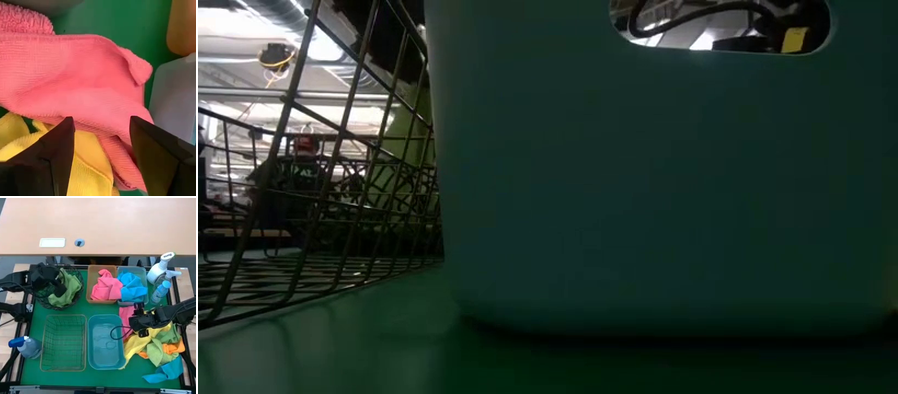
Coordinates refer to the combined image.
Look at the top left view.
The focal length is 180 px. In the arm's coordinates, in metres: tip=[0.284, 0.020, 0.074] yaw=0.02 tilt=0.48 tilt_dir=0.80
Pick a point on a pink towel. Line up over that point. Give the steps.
Pink towel: at (68, 70)
Spot straight below the gripper: (82, 120)
Error right in the image: about -0.007 m
Error up in the image: about 0.041 m
Image right, in the arm's axes = (cos(yaw), sin(yaw)) = (cos(0.02), sin(0.02)) = (1.000, 0.020)
Image up, in the arm's axes = (-sin(yaw), cos(yaw)) = (-0.020, 1.000)
Move = error right * image right + error up * image up = -0.007 * (1.000, 0.020) + 0.041 * (-0.020, 1.000) = (-0.008, 0.041) m
New position = tip + move = (0.284, 0.020) + (-0.008, 0.041) = (0.276, 0.061) m
Distance to move = sqrt((-0.008)^2 + 0.041^2) = 0.042 m
Lined up before moving (within 0.02 m)? 0.042 >= 0.02, so no
